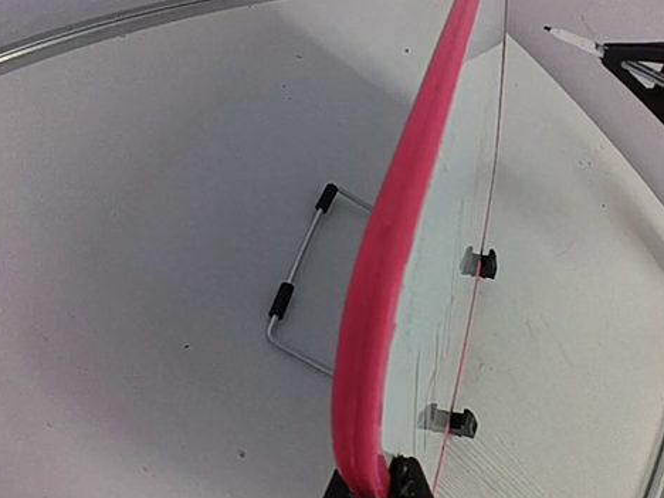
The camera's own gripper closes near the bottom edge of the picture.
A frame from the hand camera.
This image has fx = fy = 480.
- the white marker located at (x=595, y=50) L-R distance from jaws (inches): right 7
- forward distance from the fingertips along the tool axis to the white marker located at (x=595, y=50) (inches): 12
